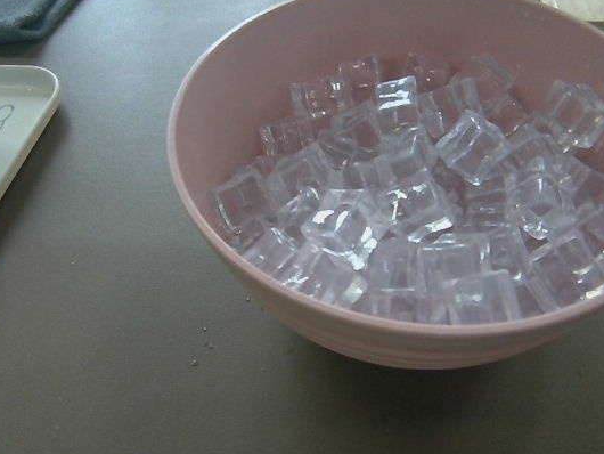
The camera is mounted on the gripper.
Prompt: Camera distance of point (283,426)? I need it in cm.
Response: 23.3 cm

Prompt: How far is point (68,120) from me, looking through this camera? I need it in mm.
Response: 376 mm

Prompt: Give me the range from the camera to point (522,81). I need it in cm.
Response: 26.8 cm

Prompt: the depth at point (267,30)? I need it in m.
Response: 0.254 m

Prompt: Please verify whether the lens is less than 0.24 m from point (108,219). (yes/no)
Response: no

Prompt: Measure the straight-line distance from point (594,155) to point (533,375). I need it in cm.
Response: 10.3 cm

